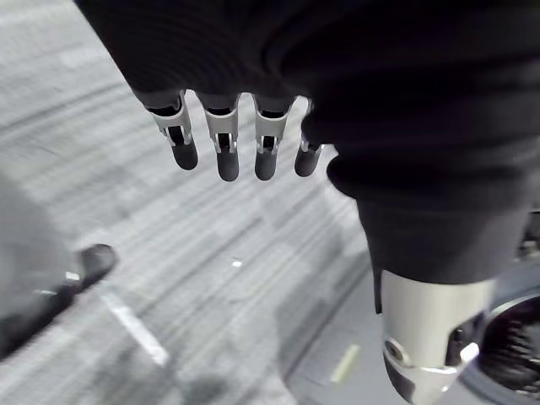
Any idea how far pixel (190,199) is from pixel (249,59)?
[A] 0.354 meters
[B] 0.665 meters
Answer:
B
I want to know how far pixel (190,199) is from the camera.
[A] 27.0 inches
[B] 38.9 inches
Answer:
A
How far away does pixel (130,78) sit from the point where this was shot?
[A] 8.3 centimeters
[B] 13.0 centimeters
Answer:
A
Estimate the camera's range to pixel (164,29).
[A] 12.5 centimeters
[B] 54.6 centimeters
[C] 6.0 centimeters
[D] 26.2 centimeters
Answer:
C
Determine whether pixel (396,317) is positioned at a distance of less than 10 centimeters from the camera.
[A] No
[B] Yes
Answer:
B
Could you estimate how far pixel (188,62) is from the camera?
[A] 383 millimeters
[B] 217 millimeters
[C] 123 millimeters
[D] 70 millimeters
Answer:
D
